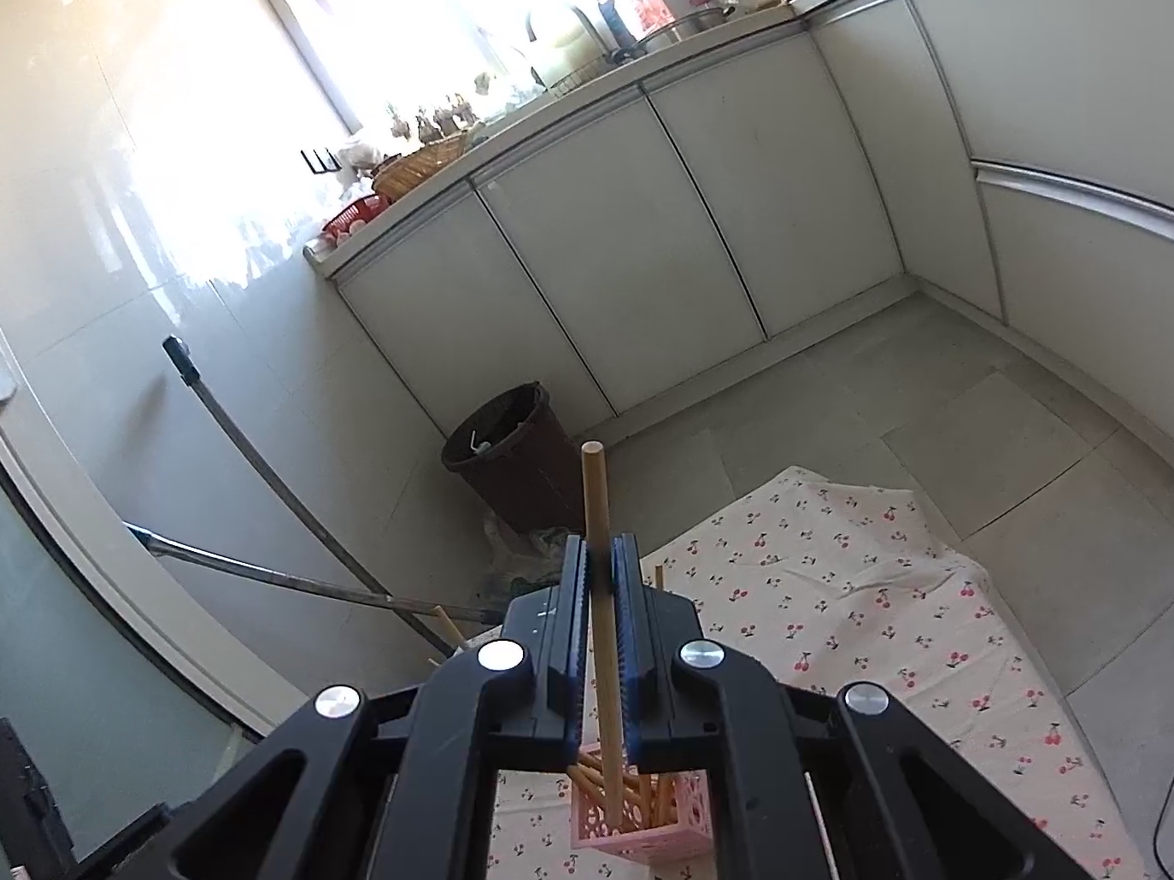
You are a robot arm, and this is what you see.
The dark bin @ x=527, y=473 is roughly 8.5 inches across.
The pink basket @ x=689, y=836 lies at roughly 9.5 inches from the camera.
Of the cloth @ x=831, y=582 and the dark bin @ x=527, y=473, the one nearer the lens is the cloth.
